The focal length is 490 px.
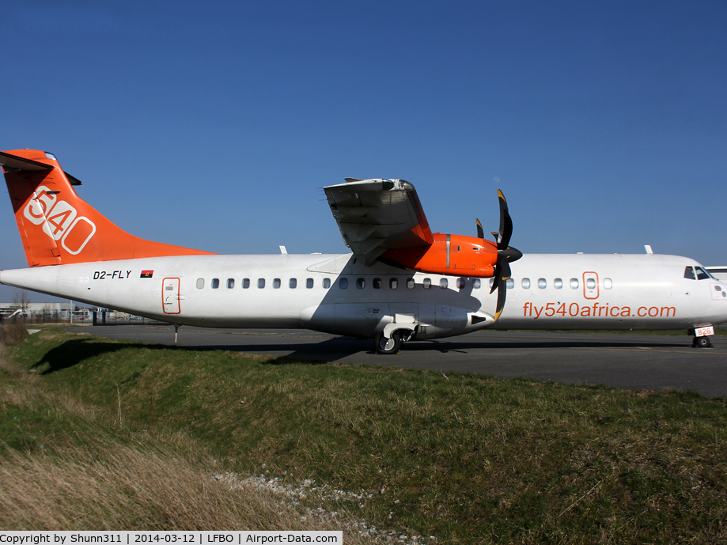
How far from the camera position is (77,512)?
525 centimetres

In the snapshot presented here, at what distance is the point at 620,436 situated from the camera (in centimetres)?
609

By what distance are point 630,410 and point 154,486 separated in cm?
653

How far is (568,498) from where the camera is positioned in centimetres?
513

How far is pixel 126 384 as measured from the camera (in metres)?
15.1

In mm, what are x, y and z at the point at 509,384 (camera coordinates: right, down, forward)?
(2913, 2238, 9798)

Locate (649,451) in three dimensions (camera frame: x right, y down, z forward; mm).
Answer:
(3265, 2047, 5634)

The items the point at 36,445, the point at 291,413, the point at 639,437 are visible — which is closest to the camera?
the point at 639,437

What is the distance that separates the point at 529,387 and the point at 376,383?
307 centimetres

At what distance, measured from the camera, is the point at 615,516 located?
187 inches

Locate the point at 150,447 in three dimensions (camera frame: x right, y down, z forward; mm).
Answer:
(-3487, 2866, 7871)

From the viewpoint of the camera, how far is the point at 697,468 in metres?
5.13

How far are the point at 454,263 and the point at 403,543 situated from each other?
437 inches

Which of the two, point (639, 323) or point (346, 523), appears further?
point (639, 323)

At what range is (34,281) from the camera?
55.3 ft

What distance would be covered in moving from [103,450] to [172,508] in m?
2.73

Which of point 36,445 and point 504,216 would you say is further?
point 504,216

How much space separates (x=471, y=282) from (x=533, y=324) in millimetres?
2864

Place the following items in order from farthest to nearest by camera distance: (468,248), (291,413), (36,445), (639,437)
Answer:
(468,248) > (291,413) > (36,445) > (639,437)

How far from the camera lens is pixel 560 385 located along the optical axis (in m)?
9.40

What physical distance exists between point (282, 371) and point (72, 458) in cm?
607

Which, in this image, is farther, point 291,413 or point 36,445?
point 291,413

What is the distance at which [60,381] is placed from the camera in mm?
17782
